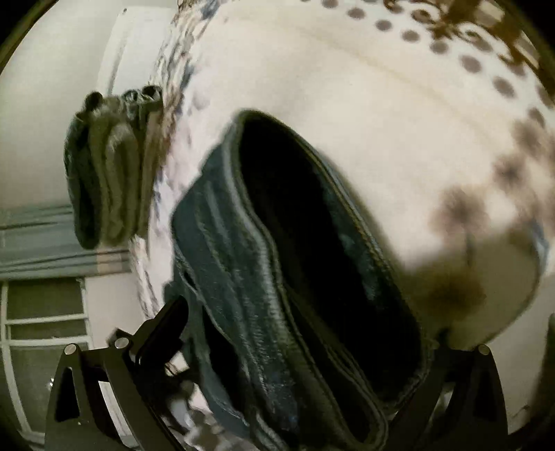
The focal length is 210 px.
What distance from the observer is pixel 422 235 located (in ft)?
0.27

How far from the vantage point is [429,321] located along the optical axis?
0.08 m

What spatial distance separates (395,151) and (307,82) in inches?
2.82

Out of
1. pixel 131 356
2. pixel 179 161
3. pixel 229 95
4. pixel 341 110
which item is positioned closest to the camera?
pixel 131 356

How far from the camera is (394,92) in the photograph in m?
0.07

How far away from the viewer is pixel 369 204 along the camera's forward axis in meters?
0.10

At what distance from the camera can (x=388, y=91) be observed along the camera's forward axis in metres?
0.08

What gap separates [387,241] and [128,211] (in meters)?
0.46

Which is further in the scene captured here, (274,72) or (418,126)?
(274,72)

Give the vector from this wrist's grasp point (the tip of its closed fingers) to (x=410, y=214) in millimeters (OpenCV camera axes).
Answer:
(61, -46, -45)

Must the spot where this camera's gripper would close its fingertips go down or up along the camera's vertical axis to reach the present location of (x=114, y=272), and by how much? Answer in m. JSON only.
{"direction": "down", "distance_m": 0.311}

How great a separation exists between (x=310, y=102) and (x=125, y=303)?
76.51 inches

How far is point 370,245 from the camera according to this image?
0.08 m

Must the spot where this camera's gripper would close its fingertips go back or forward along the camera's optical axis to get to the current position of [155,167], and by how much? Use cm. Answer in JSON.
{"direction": "forward", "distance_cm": 21.5}

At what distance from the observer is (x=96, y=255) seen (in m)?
1.43

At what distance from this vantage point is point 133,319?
1355 millimetres

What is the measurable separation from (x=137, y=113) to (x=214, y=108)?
247mm

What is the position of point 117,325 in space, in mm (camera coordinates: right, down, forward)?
(-1250, 717, 1230)

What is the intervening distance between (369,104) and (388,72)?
0.02 metres

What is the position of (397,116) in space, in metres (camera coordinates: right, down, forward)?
(0.058, -0.057, 0.078)

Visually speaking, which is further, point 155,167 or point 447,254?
point 155,167

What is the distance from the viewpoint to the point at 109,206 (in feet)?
1.08

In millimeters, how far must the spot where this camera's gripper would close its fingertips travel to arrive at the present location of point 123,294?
1928

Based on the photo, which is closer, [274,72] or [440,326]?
[440,326]

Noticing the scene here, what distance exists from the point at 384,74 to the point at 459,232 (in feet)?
0.28

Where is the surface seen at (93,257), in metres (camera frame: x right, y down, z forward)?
(-1.660, 0.207, 1.406)

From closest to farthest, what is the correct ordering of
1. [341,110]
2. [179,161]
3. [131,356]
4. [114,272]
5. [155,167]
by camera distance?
[131,356] → [341,110] → [179,161] → [155,167] → [114,272]
